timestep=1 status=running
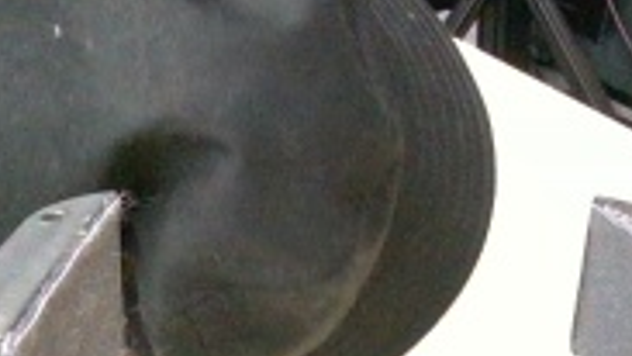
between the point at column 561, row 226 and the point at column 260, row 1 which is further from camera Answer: the point at column 561, row 226
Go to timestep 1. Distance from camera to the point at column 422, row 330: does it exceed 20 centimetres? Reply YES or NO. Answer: YES
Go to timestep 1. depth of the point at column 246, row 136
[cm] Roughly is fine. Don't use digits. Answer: nineteen centimetres
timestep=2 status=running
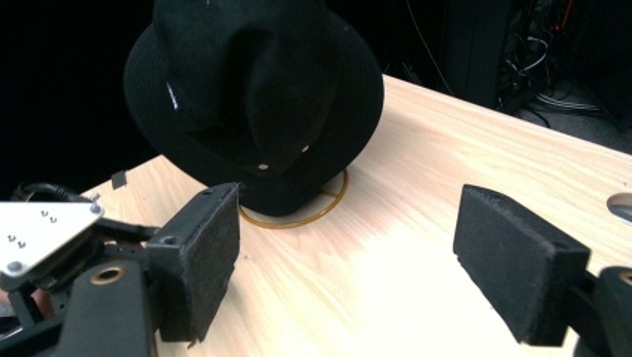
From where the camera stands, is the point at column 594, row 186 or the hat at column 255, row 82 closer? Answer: the hat at column 255, row 82
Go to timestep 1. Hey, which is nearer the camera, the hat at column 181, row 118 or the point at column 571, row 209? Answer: the hat at column 181, row 118
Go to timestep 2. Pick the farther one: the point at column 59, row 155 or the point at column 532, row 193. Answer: the point at column 59, row 155
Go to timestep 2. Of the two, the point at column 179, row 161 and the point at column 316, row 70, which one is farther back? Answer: the point at column 179, row 161
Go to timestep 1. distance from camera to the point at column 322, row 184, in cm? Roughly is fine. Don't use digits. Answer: twenty centimetres
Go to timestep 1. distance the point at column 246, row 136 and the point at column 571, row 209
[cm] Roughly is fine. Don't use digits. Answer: thirty-three centimetres
